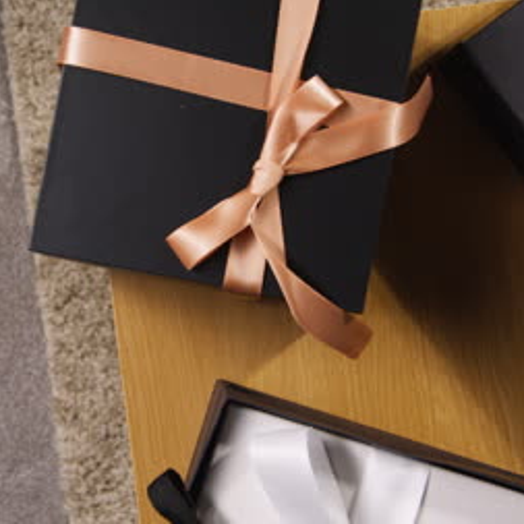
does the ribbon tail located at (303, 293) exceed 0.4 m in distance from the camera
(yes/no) yes
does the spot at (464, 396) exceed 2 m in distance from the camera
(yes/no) no
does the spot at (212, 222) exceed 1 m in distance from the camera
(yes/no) no
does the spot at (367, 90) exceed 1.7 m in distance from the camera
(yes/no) no
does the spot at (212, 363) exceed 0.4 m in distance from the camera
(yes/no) yes
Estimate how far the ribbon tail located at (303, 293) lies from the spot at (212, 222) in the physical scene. 75 mm
